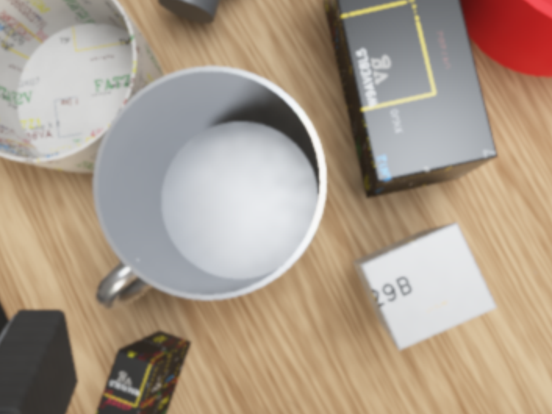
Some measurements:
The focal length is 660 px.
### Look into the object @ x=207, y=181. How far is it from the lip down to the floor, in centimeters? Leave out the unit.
9

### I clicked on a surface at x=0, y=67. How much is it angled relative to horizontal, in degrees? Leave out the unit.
87

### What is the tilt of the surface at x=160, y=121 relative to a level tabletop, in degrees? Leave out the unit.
89

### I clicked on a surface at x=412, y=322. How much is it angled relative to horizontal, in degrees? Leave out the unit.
0

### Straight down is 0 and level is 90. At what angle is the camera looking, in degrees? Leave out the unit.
6

